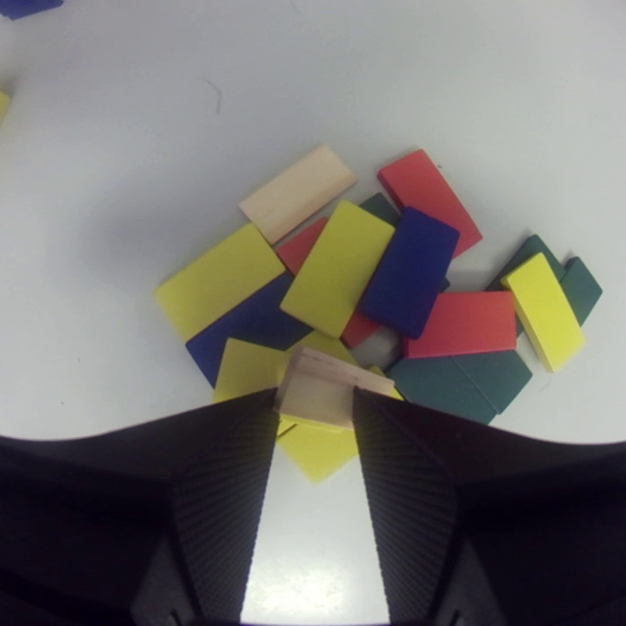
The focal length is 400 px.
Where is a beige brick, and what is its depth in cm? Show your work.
Location: (325, 386)
Opposite edges: (323, 424), (346, 362)
Size in the image = √((346 − 323)² + (424 − 362)²) = 66 px
Real size ≈ 2.2 cm
Depth = focal length × real size ÷ size in the image = 400 × 2.2 ÷ 66 = 13.3 cm
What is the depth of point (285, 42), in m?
0.151
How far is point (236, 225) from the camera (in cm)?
13.8
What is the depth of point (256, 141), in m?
0.143
